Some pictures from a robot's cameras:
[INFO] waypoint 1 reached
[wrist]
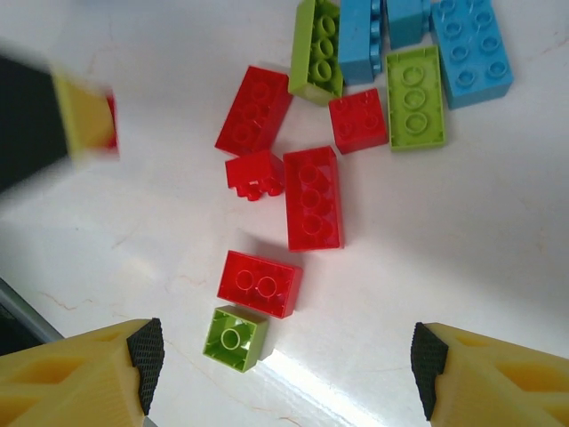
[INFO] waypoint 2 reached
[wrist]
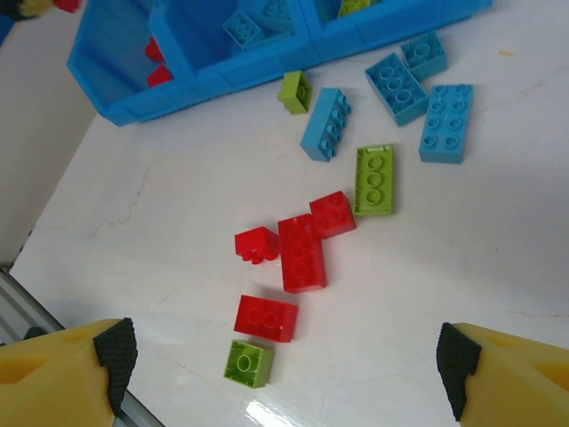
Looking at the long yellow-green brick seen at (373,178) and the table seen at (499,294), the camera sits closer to the table.
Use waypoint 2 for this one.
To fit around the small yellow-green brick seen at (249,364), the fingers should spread 3.7 cm.
